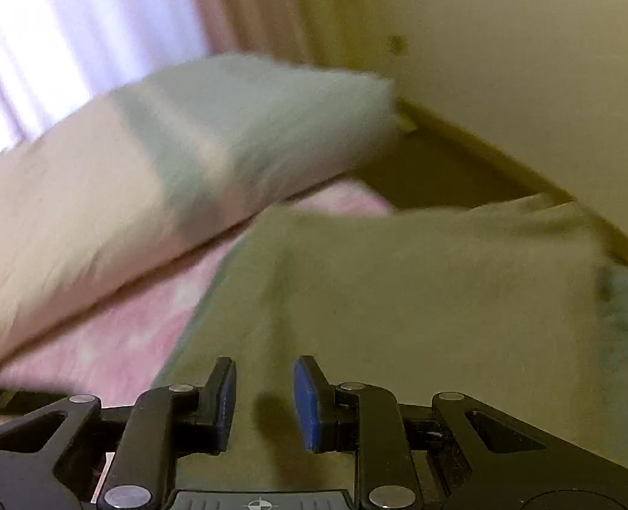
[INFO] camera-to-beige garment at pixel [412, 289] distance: 19.5 cm
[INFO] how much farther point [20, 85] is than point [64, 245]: 67.1 cm
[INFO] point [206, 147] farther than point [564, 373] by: 45.7 cm
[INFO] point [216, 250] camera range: 62.1 cm
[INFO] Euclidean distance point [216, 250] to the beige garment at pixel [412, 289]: 46.3 cm
